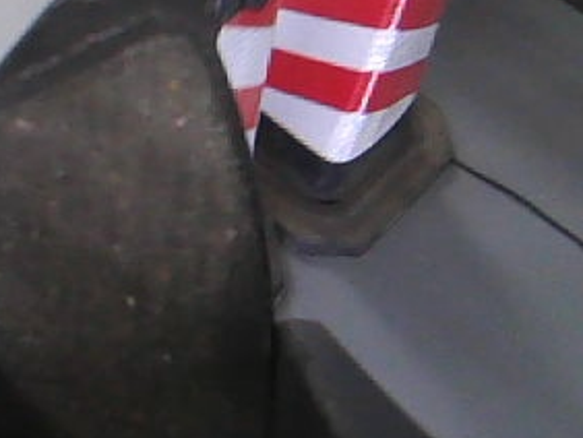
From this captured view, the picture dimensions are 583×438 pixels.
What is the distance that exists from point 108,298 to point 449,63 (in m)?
1.644

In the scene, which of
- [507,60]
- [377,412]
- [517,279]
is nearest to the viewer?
[377,412]

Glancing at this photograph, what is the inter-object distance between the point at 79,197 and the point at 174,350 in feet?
0.068

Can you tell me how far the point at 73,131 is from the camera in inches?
4.42

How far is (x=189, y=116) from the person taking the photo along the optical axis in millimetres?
112

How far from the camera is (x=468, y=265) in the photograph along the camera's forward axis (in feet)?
4.825

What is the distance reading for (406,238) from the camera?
4.819 feet

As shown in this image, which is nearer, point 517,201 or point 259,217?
point 259,217

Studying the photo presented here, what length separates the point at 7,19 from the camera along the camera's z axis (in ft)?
4.894

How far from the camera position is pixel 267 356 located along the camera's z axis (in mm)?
119

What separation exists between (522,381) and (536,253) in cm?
21.4

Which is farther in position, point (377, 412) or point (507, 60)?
point (507, 60)

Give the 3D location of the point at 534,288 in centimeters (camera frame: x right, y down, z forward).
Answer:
(32.5, 9.1, 147.9)

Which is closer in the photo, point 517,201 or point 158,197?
point 158,197

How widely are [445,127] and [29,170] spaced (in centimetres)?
148.8

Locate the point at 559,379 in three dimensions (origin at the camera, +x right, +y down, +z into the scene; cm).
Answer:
(33.5, 20.1, 140.1)

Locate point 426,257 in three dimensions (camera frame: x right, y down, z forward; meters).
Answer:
(0.182, 0.051, 1.459)

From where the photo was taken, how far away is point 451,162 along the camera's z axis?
5.177 feet

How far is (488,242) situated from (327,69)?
0.378 meters

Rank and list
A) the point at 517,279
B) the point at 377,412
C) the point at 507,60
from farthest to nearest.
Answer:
the point at 507,60 → the point at 517,279 → the point at 377,412

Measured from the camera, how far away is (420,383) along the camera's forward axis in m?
1.338

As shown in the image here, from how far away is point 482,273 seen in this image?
1.470 metres

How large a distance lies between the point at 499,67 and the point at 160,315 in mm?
1685
